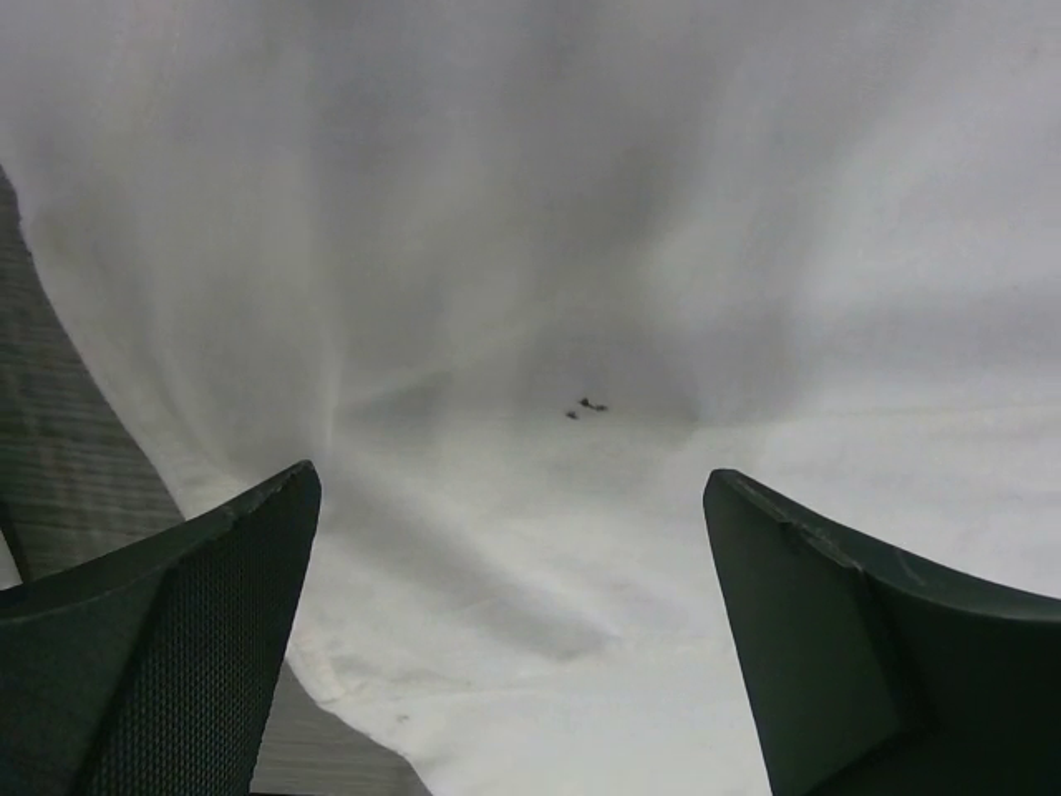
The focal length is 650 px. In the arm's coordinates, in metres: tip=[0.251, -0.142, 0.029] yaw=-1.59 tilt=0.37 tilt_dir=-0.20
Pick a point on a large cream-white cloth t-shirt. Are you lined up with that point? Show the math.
Large cream-white cloth t-shirt: at (547, 218)
Spot straight below the gripper: (513, 443)
Offset right in the image ≈ 0.008 m
Offset up in the image ≈ 0.057 m
Image right, in the arm's axes = (cos(yaw), sin(yaw)) = (cos(-1.59), sin(-1.59)) = (-0.019, -1.000)
Image up, in the arm's axes = (-sin(yaw), cos(yaw)) = (1.000, -0.019)
Move = offset right × image right + offset up × image up = 0.008 × (-0.019, -1.000) + 0.057 × (1.000, -0.019) = (0.057, -0.009) m
New position = tip + move = (0.251, -0.142) + (0.057, -0.009) = (0.308, -0.151) m
Length of the move = √(0.057² + (-0.009)²) = 0.058 m
Lined up (within 0.02 m)? 0.058 ≥ 0.02, so no
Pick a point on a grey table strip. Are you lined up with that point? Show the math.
Grey table strip: at (67, 450)
Spot straight below the gripper: (513, 443)
Offset right in the image ≈ -0.108 m
Offset up in the image ≈ 0.002 m
Image right, in the arm's axes = (cos(yaw), sin(yaw)) = (cos(-1.59), sin(-1.59)) = (-0.019, -1.000)
Image up, in the arm's axes = (-sin(yaw), cos(yaw)) = (1.000, -0.019)
Move = offset right × image right + offset up × image up = -0.108 × (-0.019, -1.000) + 0.002 × (1.000, -0.019) = (0.004, 0.108) m
New position = tip + move = (0.251, -0.142) + (0.004, 0.108) = (0.255, -0.034) m
Length of the move = √(0.004² + 0.108²) = 0.108 m
Lined up (within 0.02 m)? 0.108 ≥ 0.02, so no
